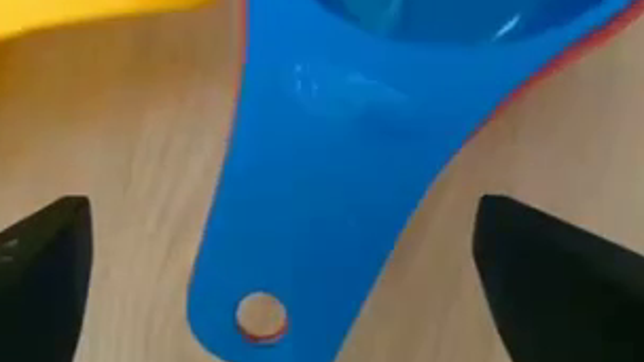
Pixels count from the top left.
Operator: please estimate depth for the spot at (439, 81)
Give it in centimeters. Number only.
Robot: 11.3
Operator: Which is the far one, the spot at (149, 117) or the spot at (221, 299)?
Robot: spot at (149, 117)
Operator: Camera-wise, the spot at (568, 337) or the spot at (638, 157), which is closer?
Robot: spot at (568, 337)
Operator: how far is the spot at (98, 128) from the spot at (149, 117) in real life
Give it in centimeters. Number only.
Robot: 1.4
Operator: From the camera, how far is the spot at (98, 128) (centimeters)? Number only.
Robot: 17.5
Operator: Estimate the camera's range to the spot at (164, 346). Give it in centimeters. Number only.
Robot: 16.9
